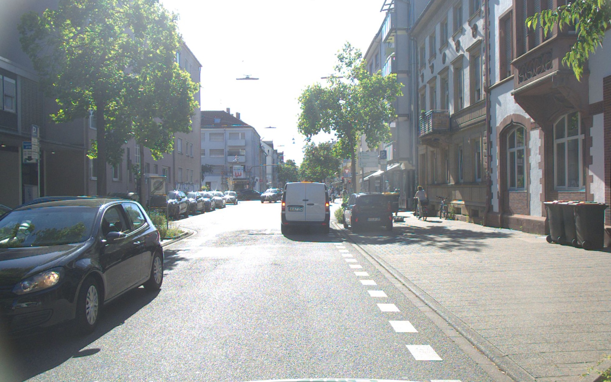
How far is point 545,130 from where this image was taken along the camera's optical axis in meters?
15.8

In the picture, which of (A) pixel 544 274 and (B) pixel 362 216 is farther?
(B) pixel 362 216

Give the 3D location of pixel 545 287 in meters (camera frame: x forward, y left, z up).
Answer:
(7.99, -3.65, -1.48)

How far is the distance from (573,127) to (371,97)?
39.5ft

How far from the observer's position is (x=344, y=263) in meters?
11.4

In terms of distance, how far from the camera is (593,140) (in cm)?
1325

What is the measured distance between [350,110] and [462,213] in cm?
719

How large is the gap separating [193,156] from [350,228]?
3841 centimetres

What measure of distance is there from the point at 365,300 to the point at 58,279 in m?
4.01

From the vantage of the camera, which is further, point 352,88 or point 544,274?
point 352,88

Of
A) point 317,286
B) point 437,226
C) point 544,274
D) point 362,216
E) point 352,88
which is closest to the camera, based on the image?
point 317,286

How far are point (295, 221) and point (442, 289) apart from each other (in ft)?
35.9

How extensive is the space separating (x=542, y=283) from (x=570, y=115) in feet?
28.9

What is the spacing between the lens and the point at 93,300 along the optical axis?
5.78 metres

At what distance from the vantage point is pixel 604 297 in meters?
7.18

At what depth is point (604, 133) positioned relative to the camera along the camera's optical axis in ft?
42.1

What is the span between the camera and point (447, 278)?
9145 mm

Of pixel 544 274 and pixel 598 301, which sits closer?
pixel 598 301

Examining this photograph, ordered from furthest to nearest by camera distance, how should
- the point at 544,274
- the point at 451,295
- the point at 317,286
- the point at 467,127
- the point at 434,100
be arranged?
1. the point at 434,100
2. the point at 467,127
3. the point at 544,274
4. the point at 317,286
5. the point at 451,295

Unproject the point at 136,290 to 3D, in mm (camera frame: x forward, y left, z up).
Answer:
(8187, 2781, -1560)

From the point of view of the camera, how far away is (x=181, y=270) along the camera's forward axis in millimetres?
10578

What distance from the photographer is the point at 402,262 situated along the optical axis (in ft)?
37.1

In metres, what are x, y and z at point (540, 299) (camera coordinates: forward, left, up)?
(7.17, -3.21, -1.48)
